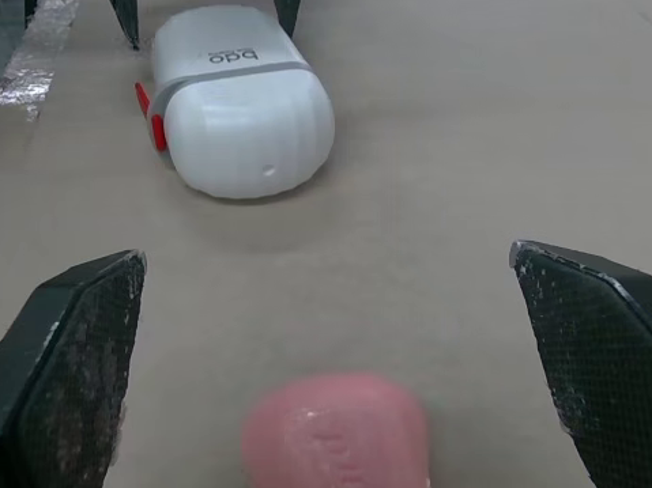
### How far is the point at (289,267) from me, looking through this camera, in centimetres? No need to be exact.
Estimated at 21 centimetres.

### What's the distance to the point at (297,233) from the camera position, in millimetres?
Roughly 221 millimetres.

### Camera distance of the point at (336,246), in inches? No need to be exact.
Around 9 inches.

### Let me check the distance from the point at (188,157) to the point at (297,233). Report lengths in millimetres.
Roughly 54 millimetres.

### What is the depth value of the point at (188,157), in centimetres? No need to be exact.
Somewhere near 21 centimetres.

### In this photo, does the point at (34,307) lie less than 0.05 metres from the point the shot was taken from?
No

